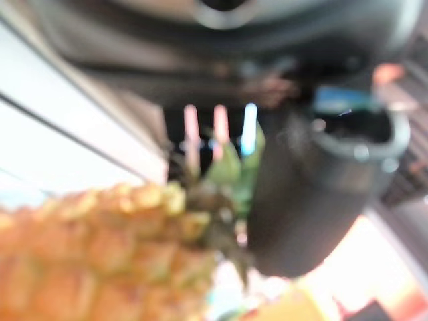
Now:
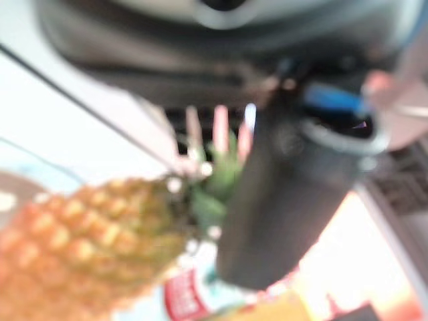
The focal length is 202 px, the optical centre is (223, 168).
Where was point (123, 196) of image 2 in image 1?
moved
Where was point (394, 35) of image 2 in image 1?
on the gripper
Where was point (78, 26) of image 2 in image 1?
on the gripper
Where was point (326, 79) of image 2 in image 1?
on the gripper
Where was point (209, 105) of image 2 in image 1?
on the gripper
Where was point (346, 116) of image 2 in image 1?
on the gripper
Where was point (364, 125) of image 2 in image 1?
on the gripper
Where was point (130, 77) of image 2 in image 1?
on the gripper
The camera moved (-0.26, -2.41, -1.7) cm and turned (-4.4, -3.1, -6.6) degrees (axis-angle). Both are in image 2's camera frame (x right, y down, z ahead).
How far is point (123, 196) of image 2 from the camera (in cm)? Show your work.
In image 1: it moved, so can't triangulate
Depth ≈ 11.5 cm
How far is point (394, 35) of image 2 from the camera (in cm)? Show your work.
In image 1: it moves with the camera, so can't triangulate
Depth ≈ 4.7 cm
